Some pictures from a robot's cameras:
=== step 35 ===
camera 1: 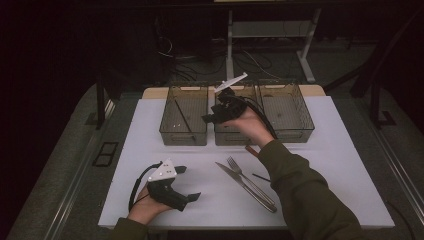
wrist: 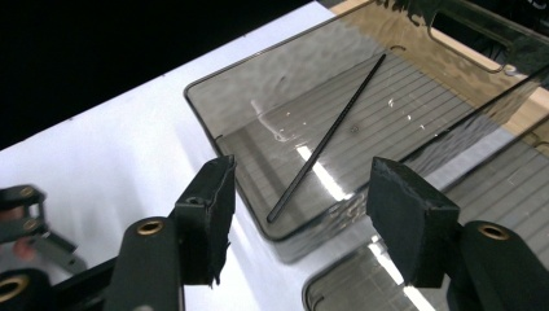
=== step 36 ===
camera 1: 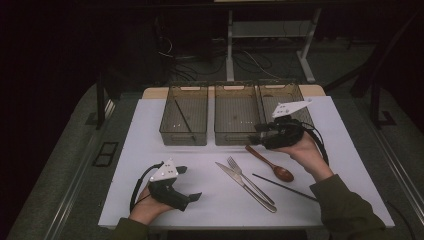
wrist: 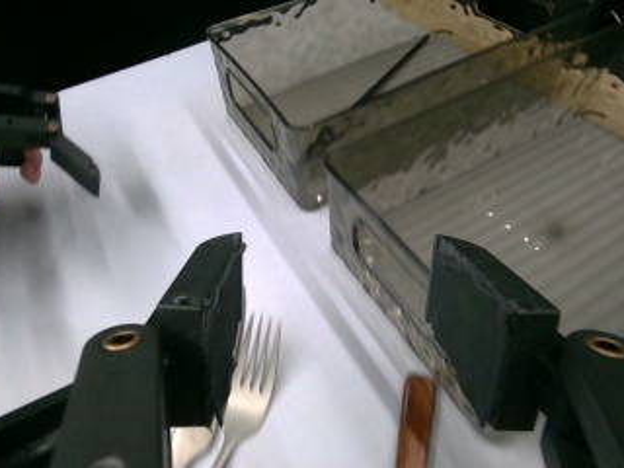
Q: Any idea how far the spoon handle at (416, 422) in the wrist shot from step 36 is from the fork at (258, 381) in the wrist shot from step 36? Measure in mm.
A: Just about 84 mm.
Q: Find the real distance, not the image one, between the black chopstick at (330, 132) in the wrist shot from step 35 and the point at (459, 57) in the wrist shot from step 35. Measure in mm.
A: roughly 152 mm
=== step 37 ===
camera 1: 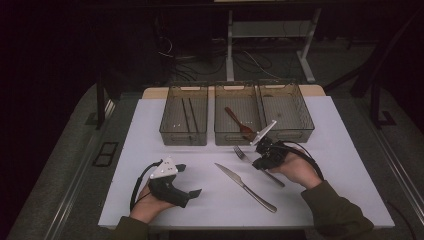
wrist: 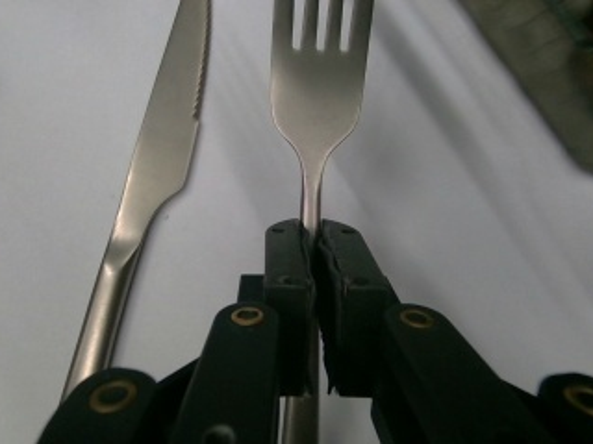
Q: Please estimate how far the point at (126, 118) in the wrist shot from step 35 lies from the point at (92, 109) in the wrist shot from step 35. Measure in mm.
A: roughly 57 mm
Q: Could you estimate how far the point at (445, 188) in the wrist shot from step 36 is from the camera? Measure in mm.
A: The camera is 312 mm from the point at (445, 188) in the wrist shot from step 36.
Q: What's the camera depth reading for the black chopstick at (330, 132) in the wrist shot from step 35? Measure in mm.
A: 284 mm.
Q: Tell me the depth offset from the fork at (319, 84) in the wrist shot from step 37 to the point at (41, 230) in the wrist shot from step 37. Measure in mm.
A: 40 mm farther.
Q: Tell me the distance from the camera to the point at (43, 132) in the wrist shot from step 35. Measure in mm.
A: It's roughly 351 mm from the lens.
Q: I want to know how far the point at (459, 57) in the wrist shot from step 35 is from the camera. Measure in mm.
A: It's 284 mm away.
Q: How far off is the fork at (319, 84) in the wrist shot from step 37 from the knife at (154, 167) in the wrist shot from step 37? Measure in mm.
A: They're about 72 mm apart.
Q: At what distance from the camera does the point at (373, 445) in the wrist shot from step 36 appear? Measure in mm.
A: 208 mm or so.
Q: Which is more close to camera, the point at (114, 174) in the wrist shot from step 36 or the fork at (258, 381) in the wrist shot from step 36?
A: The fork at (258, 381) in the wrist shot from step 36 is the nearer one.
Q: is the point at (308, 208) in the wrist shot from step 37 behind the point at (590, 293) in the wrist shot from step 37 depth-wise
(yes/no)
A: no
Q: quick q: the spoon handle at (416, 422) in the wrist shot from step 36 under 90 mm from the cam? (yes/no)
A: no
